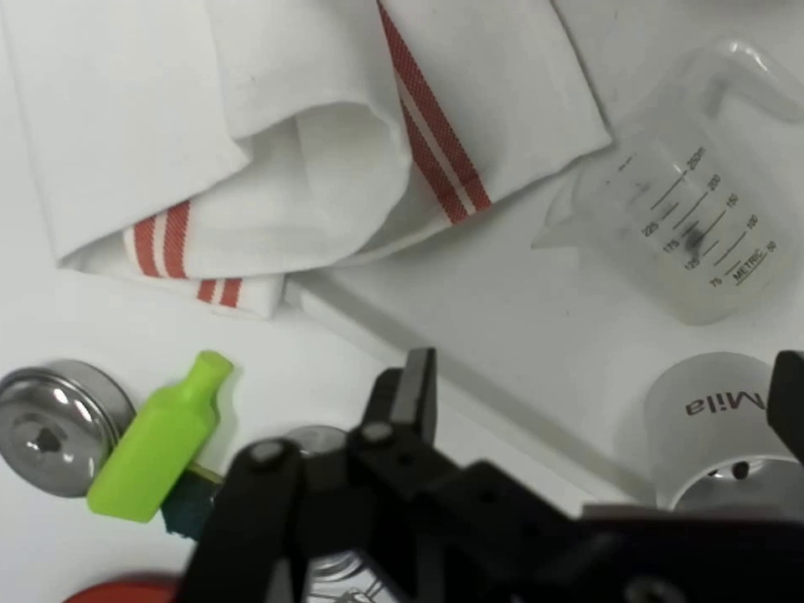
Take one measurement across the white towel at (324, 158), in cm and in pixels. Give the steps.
Physical size: about 26.8 cm
Edge pixels: (34, 158), (575, 158)
Size in pixels = 575 - 34 = 541 px
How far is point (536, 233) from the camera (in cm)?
33.2
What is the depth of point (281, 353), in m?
0.39
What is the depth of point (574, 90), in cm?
29.6
